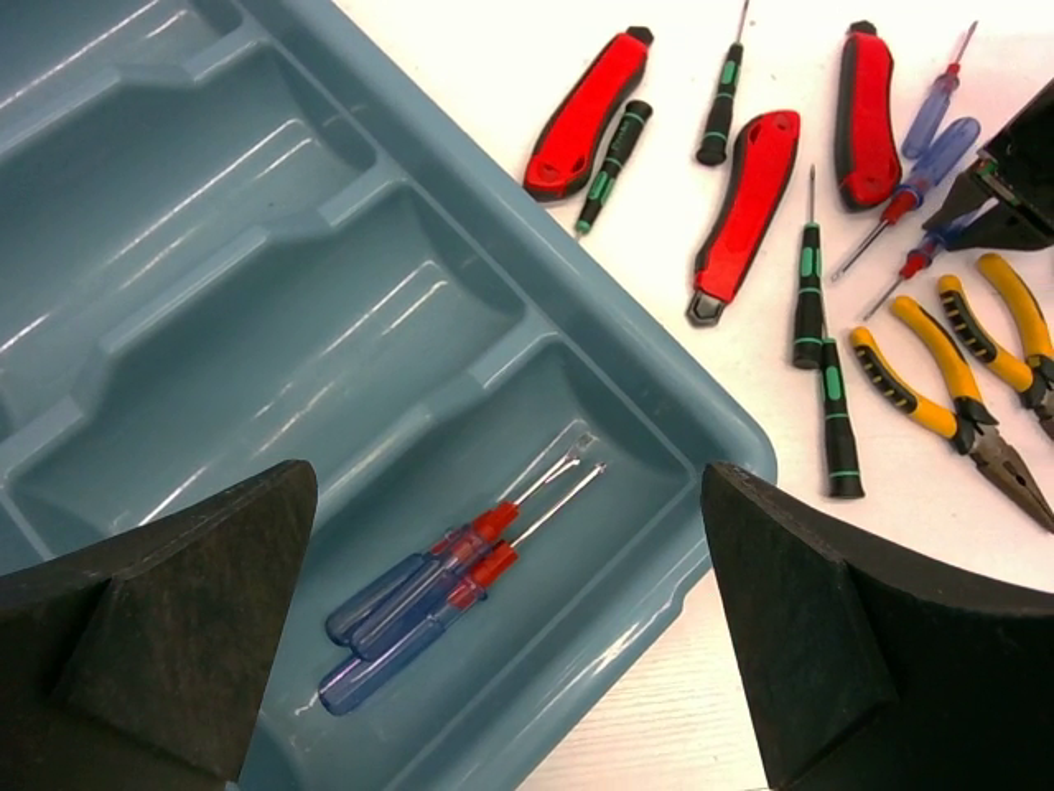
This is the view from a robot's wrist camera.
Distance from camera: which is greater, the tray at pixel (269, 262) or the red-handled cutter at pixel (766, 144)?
the red-handled cutter
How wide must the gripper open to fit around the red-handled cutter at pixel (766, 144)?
about 30 mm
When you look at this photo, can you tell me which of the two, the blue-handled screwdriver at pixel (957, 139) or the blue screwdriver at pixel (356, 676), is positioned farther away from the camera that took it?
the blue-handled screwdriver
